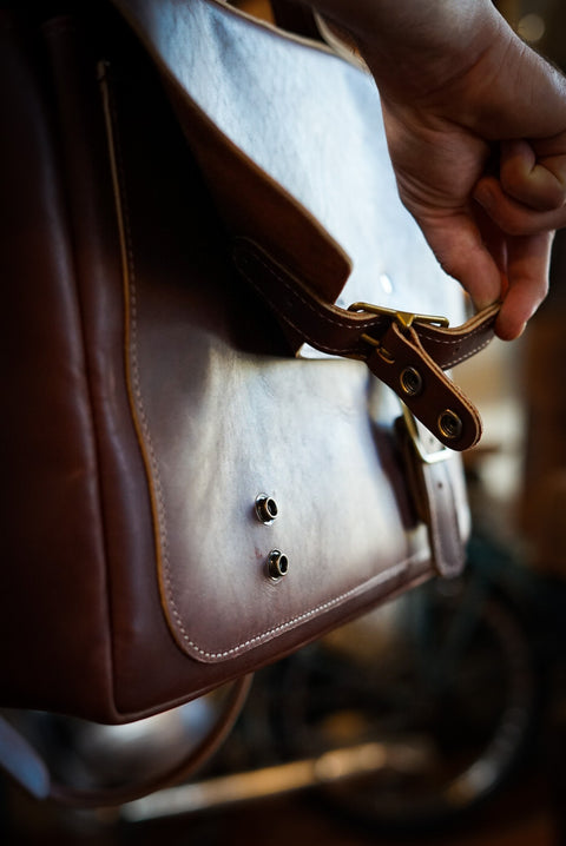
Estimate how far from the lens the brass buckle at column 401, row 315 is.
around 525 millimetres
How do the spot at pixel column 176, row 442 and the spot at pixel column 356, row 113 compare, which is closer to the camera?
the spot at pixel column 176, row 442
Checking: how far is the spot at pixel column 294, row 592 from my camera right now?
around 519 millimetres
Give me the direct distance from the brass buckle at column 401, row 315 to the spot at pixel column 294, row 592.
around 122 millimetres
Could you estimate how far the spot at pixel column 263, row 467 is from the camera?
around 514 millimetres
